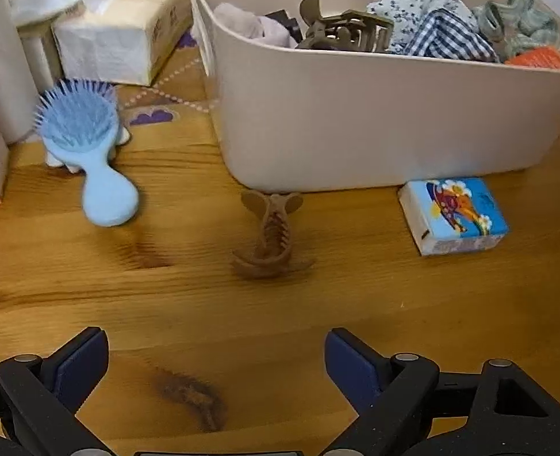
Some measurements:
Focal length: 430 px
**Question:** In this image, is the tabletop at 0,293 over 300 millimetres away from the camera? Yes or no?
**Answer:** No.

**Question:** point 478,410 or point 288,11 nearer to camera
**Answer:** Point 478,410 is closest.

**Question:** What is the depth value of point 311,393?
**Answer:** Maybe 213 millimetres.

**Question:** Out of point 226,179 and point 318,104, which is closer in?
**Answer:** Point 318,104 is nearer.

